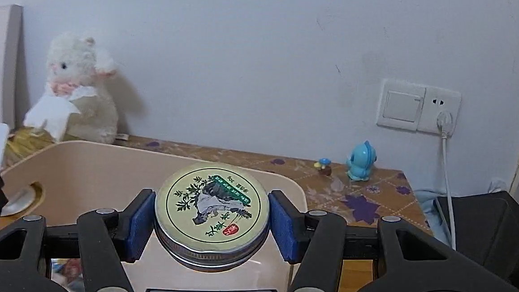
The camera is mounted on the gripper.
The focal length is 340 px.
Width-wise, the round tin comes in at 0.041 m.
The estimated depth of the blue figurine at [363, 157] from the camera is 0.537 m.
